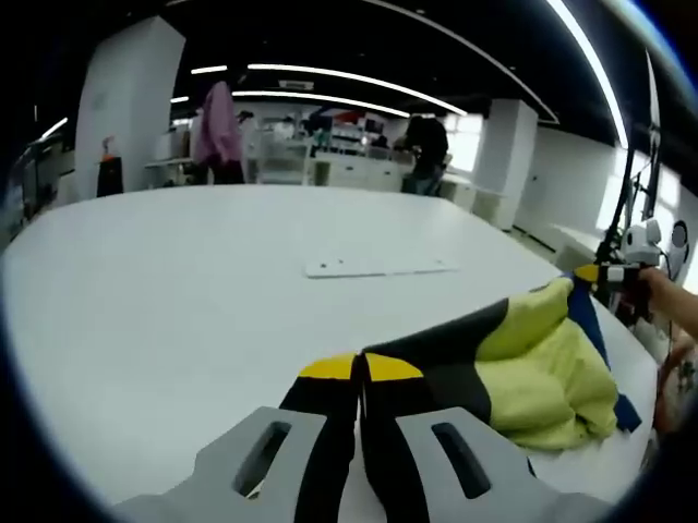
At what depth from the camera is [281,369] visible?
191 millimetres

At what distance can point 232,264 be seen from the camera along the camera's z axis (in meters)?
0.33

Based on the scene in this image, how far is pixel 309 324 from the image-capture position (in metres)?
0.25

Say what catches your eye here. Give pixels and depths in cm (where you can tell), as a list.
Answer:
- garment [545, 360]
- table [164, 283]: 25.0 cm

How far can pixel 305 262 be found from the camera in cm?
37.6

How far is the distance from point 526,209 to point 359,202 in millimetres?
4657

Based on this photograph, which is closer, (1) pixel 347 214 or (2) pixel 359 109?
(1) pixel 347 214

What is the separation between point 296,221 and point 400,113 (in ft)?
19.26

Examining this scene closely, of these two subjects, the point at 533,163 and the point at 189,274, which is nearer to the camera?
the point at 189,274

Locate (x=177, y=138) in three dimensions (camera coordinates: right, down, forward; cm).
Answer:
(-179.4, -117.2, 153.4)

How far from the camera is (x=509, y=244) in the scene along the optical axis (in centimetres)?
64.3

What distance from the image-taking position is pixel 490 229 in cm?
75.7

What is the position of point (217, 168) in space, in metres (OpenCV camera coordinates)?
(-0.966, -0.610, 1.292)

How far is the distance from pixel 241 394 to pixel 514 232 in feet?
15.88

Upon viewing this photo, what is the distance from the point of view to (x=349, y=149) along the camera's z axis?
15.340 ft

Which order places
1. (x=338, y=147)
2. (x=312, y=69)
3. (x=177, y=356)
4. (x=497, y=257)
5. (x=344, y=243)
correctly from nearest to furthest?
(x=177, y=356) < (x=344, y=243) < (x=497, y=257) < (x=312, y=69) < (x=338, y=147)

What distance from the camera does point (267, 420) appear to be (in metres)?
0.05

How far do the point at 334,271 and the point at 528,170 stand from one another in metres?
4.75
